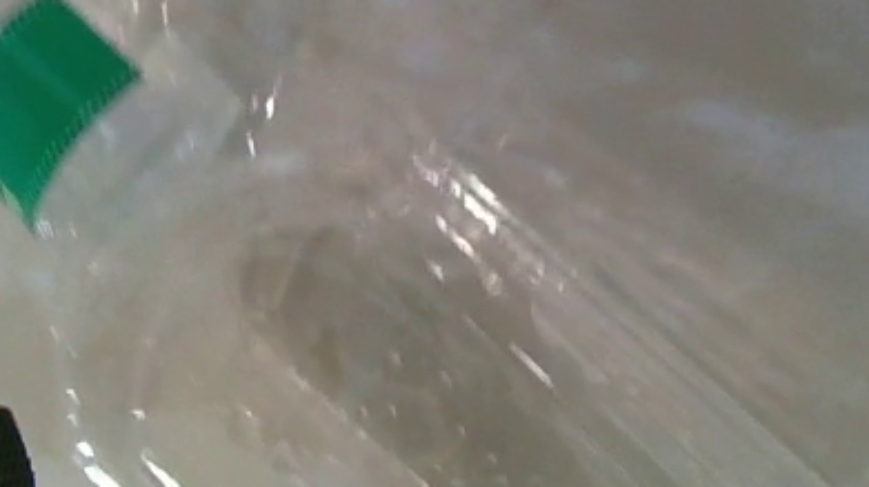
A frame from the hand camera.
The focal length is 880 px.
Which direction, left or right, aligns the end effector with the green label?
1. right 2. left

2

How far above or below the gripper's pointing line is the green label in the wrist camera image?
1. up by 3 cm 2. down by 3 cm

1

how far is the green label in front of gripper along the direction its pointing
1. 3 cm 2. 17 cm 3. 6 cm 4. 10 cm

1

